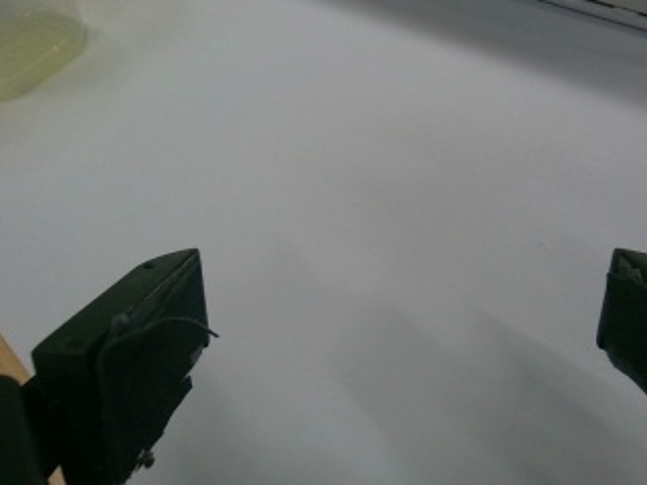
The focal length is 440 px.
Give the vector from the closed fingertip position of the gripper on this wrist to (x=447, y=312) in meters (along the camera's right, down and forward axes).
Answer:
(0.020, 0.015, 0.024)

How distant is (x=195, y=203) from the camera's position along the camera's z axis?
0.178m

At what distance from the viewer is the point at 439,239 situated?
0.148 m

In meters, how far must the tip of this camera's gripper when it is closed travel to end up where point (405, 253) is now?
0.038

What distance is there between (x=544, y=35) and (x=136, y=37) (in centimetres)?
20.8

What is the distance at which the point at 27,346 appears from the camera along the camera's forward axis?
0.160 m

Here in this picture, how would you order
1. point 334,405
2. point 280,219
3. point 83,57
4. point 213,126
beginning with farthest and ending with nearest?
point 83,57
point 213,126
point 280,219
point 334,405

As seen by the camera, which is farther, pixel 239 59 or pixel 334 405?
pixel 239 59

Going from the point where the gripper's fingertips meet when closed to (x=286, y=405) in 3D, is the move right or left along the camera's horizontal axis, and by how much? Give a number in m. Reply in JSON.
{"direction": "left", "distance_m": 0.030}

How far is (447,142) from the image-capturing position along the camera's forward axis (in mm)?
167

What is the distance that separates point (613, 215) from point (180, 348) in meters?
0.138

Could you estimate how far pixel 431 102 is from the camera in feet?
0.587

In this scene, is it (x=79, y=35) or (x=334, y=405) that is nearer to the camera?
(x=334, y=405)

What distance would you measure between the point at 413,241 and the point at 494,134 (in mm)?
56

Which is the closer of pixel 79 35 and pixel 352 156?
pixel 352 156

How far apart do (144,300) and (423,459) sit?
0.281 feet

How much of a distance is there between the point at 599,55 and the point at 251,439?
19.5 cm

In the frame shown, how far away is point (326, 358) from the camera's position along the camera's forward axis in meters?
0.136

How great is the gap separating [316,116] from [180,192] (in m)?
0.064

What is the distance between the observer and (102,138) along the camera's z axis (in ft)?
0.686

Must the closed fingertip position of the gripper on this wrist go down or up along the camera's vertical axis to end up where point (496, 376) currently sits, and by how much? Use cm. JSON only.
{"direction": "down", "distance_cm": 3.2}

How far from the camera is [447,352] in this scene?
12.9 centimetres

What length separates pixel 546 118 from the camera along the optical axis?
16.2cm

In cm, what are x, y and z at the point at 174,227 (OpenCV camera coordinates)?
(-5.6, -0.6, 17.4)

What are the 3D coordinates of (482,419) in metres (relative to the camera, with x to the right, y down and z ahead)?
(0.044, 0.049, 0.118)

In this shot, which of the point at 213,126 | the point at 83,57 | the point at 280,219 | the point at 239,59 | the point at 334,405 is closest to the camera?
the point at 334,405

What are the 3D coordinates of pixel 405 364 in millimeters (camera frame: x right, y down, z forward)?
(25, 37, 130)
